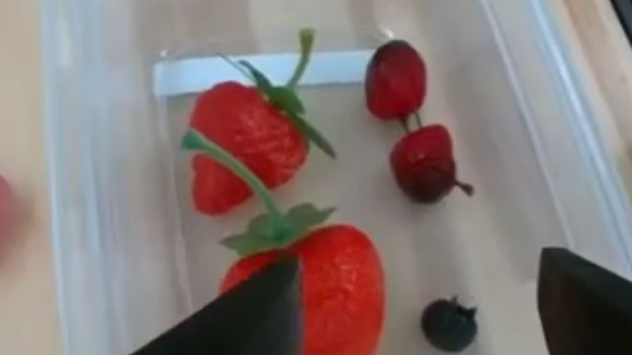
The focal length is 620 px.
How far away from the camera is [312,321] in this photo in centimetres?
14.2

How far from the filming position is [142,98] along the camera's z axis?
0.19 m

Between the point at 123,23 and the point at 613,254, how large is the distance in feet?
0.56

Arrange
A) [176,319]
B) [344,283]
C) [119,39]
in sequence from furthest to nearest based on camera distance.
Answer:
1. [119,39]
2. [176,319]
3. [344,283]

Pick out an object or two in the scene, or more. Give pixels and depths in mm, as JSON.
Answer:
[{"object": "small dark berry", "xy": [449, 325], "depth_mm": 169}]

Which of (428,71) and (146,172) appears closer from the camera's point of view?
(146,172)

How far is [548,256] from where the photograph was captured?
101 mm

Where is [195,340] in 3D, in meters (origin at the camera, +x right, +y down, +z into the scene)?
(-0.014, 0.019, 0.073)

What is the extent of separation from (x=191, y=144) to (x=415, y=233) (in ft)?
0.23

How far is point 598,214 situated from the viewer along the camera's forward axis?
0.20 metres

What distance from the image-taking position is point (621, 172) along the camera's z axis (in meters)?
0.20

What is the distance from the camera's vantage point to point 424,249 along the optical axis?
0.604 feet

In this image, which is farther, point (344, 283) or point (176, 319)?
point (176, 319)

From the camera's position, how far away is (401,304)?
0.581 feet

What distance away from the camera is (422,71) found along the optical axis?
0.19m

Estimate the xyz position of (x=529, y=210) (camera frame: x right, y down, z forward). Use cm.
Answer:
(6.9, 1.1, 19.4)

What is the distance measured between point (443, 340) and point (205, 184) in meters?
0.08

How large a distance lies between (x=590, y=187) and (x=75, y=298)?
16.0cm
